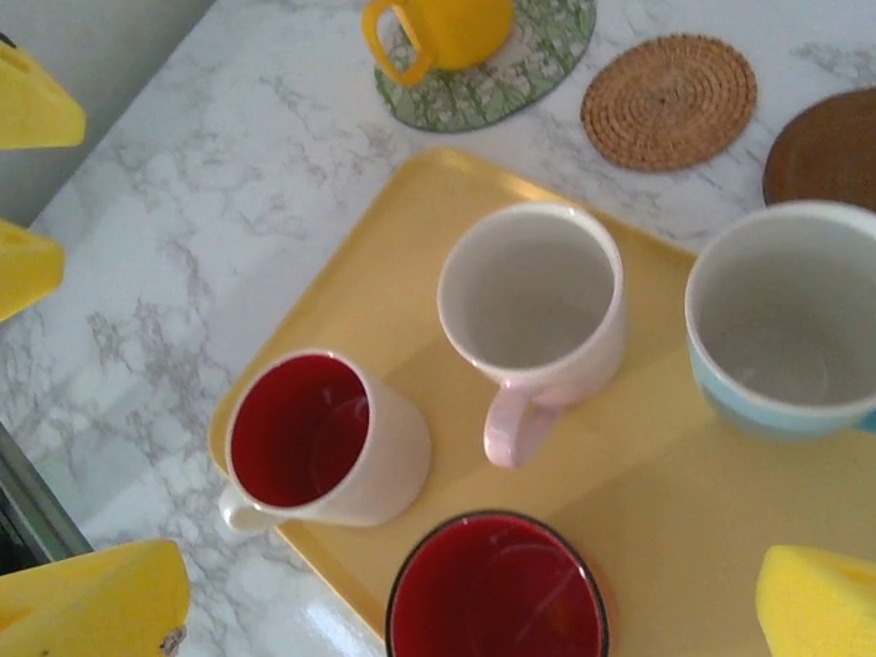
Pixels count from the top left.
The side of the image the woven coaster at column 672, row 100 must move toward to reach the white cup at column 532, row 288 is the left.
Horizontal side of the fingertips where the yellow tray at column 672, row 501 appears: right
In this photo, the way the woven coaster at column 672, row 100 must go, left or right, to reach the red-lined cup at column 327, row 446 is left.
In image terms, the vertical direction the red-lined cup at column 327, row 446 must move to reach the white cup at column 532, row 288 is up.
